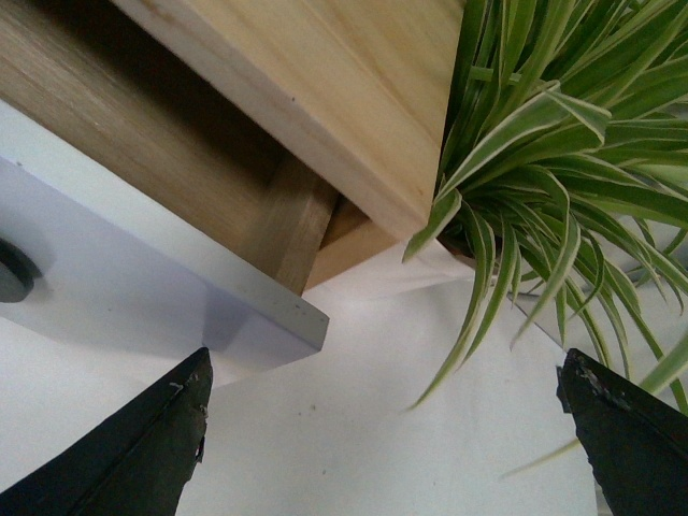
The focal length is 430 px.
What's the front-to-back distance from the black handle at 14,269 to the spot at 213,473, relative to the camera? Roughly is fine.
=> Roughly 16 centimetres farther from the camera.
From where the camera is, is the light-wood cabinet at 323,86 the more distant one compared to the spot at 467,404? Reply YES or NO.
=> NO
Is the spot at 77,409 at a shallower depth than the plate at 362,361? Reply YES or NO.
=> I don't see any plate in this image.
